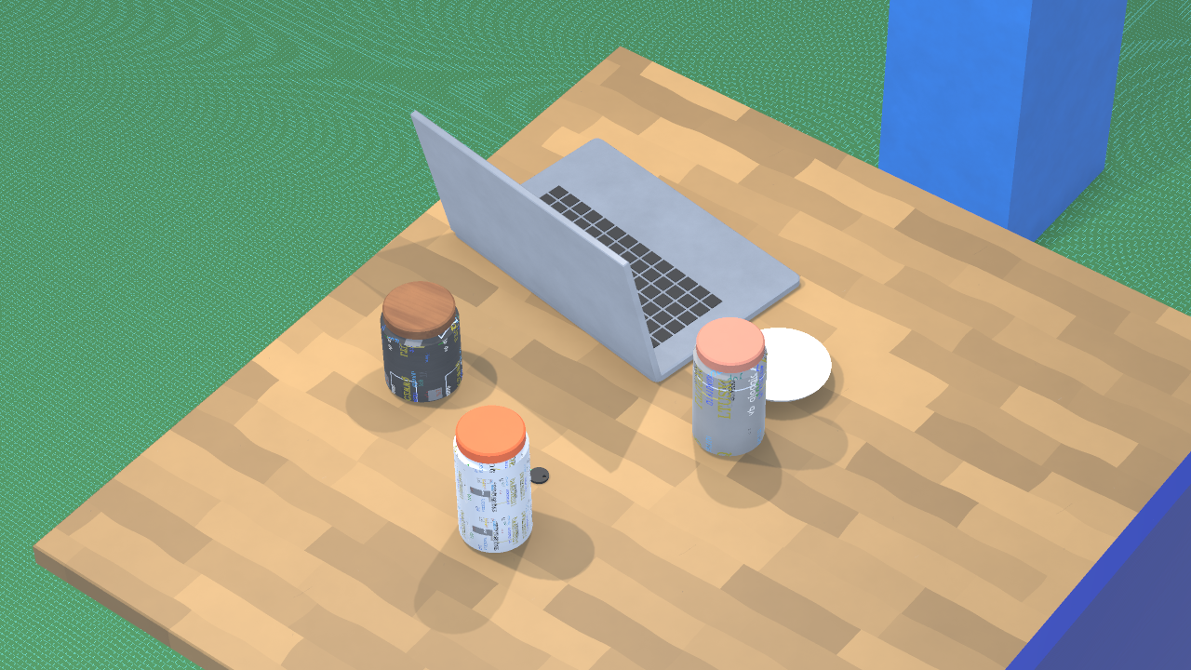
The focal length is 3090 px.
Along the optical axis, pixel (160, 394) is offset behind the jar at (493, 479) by 4.7 ft.
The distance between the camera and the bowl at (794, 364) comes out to 10.9 ft.
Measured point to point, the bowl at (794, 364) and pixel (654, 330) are 0.5 ft apart.
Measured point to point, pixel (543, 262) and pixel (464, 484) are 1.1 ft apart.
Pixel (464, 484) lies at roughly 10.1 ft from the camera.
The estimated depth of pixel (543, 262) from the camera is 10.9 ft.
